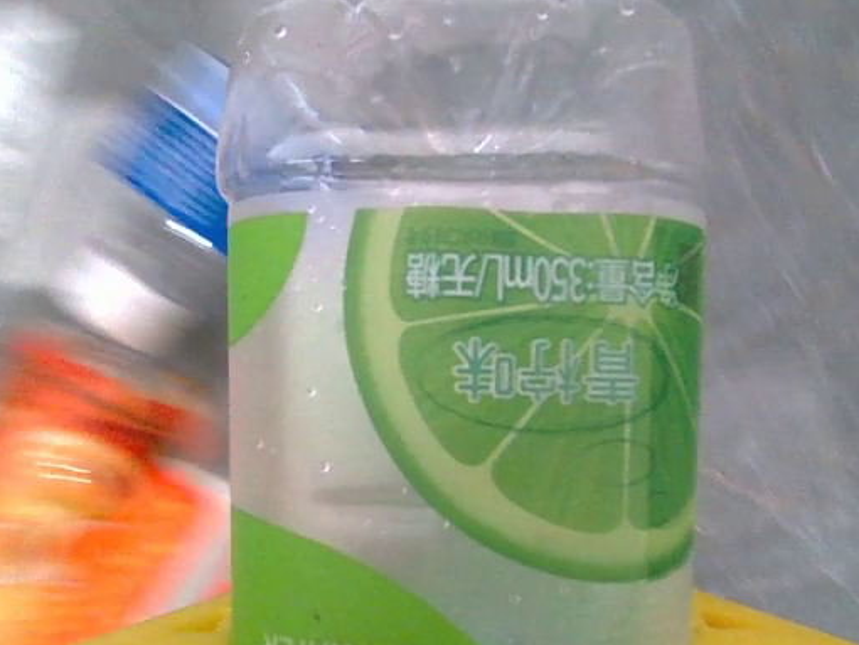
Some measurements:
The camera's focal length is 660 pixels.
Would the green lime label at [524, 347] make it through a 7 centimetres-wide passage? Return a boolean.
True
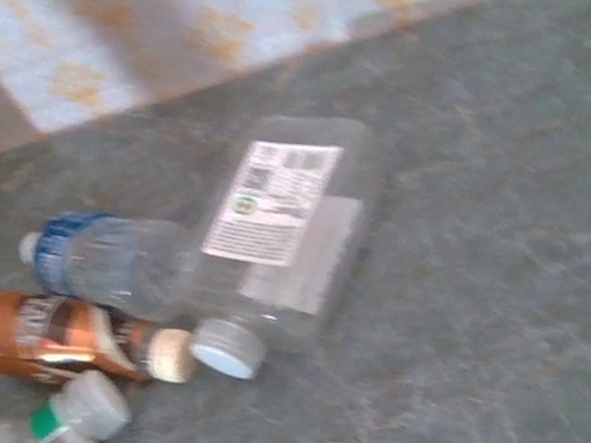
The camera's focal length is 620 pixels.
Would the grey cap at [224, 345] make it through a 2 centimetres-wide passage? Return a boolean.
False
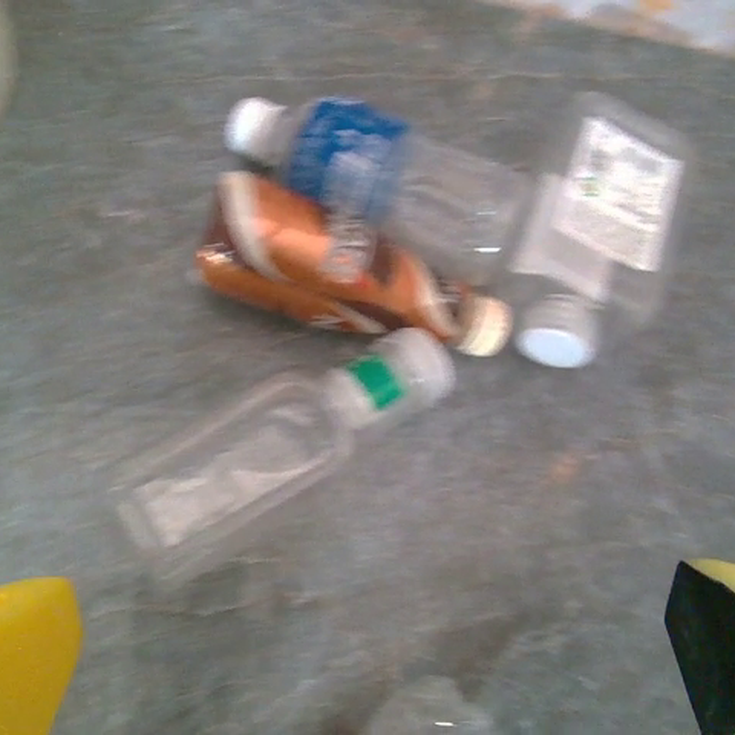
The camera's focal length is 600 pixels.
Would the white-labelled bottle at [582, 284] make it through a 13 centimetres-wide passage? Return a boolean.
True
